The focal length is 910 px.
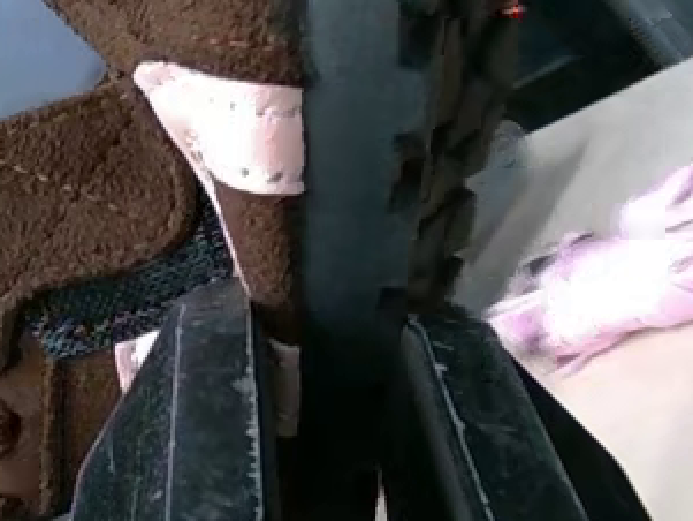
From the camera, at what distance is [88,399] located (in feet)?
0.427

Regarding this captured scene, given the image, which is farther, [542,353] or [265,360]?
[542,353]

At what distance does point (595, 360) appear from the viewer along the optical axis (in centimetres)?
50.1

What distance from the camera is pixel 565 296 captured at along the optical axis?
20.59 inches

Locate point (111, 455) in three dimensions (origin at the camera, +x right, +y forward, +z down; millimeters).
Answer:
(-19, 71, 16)

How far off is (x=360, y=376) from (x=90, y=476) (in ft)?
0.105

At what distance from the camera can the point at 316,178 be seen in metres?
0.085

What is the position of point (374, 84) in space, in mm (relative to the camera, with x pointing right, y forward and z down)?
(2, 79, -15)

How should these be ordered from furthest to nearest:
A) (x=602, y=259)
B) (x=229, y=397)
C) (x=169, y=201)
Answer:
(x=602, y=259)
(x=169, y=201)
(x=229, y=397)

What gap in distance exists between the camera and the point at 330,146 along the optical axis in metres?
0.082

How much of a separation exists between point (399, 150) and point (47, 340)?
0.224ft

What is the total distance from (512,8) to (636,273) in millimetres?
413

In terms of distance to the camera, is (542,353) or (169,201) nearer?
(169,201)

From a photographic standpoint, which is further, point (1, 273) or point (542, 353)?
point (542, 353)

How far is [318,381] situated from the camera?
94 millimetres

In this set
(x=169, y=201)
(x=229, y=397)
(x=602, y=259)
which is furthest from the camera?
(x=602, y=259)

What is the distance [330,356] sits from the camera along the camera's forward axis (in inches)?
3.65

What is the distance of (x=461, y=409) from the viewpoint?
7.7 centimetres

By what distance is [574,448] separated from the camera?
0.074 metres

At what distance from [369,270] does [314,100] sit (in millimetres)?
18

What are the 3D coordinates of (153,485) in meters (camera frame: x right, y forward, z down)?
(-0.014, 0.065, 0.016)

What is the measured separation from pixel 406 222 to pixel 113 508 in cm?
3.8
